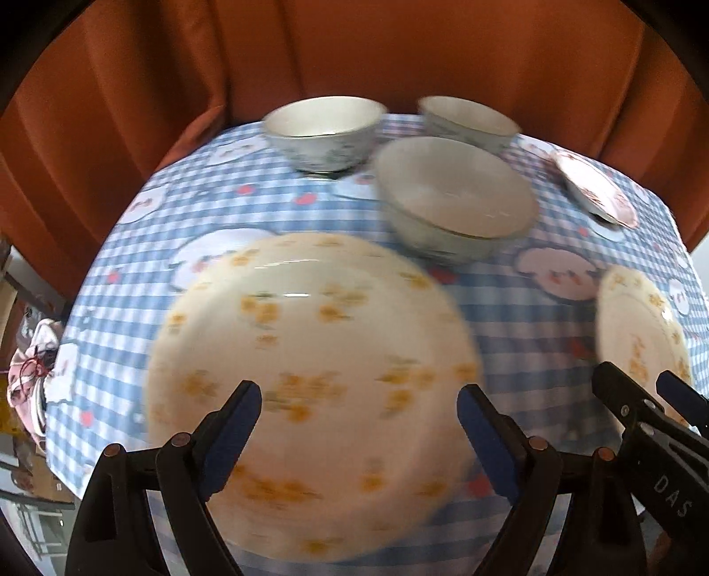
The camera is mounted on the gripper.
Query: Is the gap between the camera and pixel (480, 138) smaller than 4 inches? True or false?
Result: false
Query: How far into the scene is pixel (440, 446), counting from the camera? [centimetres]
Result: 12.2 centimetres
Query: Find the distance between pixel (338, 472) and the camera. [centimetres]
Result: 13.6 centimetres
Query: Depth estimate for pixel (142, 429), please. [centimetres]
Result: 14.9 centimetres
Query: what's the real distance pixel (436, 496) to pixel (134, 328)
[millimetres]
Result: 270 millimetres
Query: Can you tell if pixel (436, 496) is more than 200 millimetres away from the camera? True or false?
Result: false
